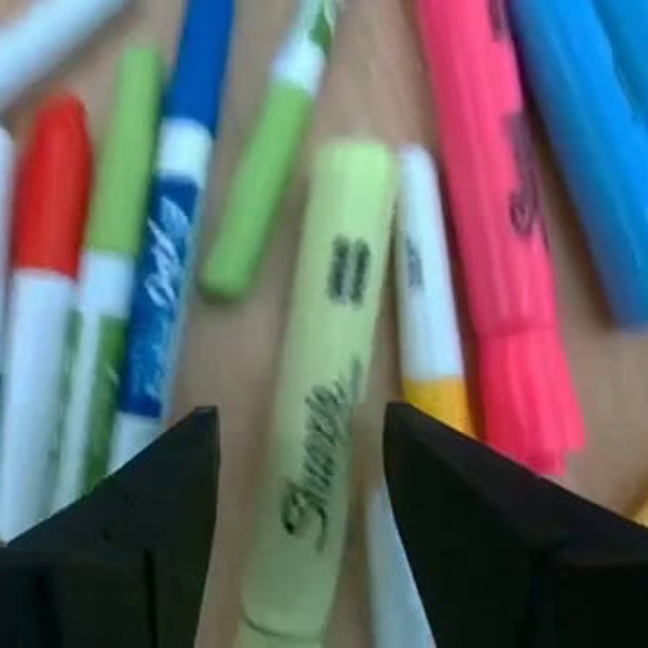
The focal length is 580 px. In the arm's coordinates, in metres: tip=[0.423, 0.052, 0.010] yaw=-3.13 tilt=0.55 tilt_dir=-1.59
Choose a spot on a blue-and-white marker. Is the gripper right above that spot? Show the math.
Blue-and-white marker: pixel (175, 234)
Going straight down, the gripper lands at: (295, 424)
Offset right in the image ≈ -0.024 m
Offset up in the image ≈ 0.038 m
Image right, in the arm's axes = (cos(yaw), sin(yaw)) = (cos(-3.13), sin(-3.13)) = (-1.000, -0.012)
Image up, in the arm's axes = (-sin(yaw), cos(yaw)) = (0.012, -1.000)
Move = offset right × image right + offset up × image up = -0.024 × (-1.000, -0.012) + 0.038 × (0.012, -1.000) = (0.024, -0.038) m
Target = tip + move = (0.423, 0.052) + (0.024, -0.038) = (0.447, 0.014) m
Length of the move = √(0.024² + (-0.038)²) = 0.045 m
Lined up (within 0.02 m)? 0.045 ≥ 0.02, so no
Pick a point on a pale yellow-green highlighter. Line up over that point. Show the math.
Pale yellow-green highlighter: pixel (319, 396)
Going straight down, the gripper lands at: (295, 424)
Offset right in the image ≈ 0.005 m
Offset up in the image ≈ 0.006 m
Image right, in the arm's axes = (cos(yaw), sin(yaw)) = (cos(-3.13), sin(-3.13)) = (-1.000, -0.012)
Image up, in the arm's axes = (-sin(yaw), cos(yaw)) = (0.012, -1.000)
Move = offset right × image right + offset up × image up = 0.005 × (-1.000, -0.012) + 0.006 × (0.012, -1.000) = (-0.005, -0.006) m
Target = tip + move = (0.423, 0.052) + (-0.005, -0.006) = (0.418, 0.046) m
Length of the move = √((-0.005)² + (-0.006)²) = 0.008 m
Lined up already (within 0.02 m)? 0.008 < 0.02, so yes
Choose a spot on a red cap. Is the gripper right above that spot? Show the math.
Red cap: pixel (51, 189)
Going straight down, the gripper lands at: (295, 424)
Offset right in the image ≈ -0.049 m
Offset up in the image ≈ 0.048 m
Image right, in the arm's axes = (cos(yaw), sin(yaw)) = (cos(-3.13), sin(-3.13)) = (-1.000, -0.012)
Image up, in the arm's axes = (-sin(yaw), cos(yaw)) = (0.012, -1.000)
Move = offset right × image right + offset up × image up = -0.049 × (-1.000, -0.012) + 0.048 × (0.012, -1.000) = (0.050, -0.047) m
Target = tip + move = (0.423, 0.052) + (0.050, -0.047) = (0.473, 0.005) m
Length of the move = √(0.050² + (-0.047)²) = 0.069 m
Lined up (within 0.02 m)? 0.069 ≥ 0.02, so no
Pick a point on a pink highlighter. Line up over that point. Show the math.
Pink highlighter: pixel (490, 215)
Going straight down, the gripper lands at: (295, 424)
Offset right in the image ≈ 0.042 m
Offset up in the image ≈ 0.044 m
Image right, in the arm's axes = (cos(yaw), sin(yaw)) = (cos(-3.13), sin(-3.13)) = (-1.000, -0.012)
Image up, in the arm's axes = (-sin(yaw), cos(yaw)) = (0.012, -1.000)
Move = offset right × image right + offset up × image up = 0.042 × (-1.000, -0.012) + 0.044 × (0.012, -1.000) = (-0.041, -0.045) m
Target = tip + move = (0.423, 0.052) + (-0.041, -0.045) = (0.382, 0.007) m
Length of the move = √((-0.041)² + (-0.045)²) = 0.061 m
Lined up already (within 0.02 m)? 0.061 ≥ 0.02, so no
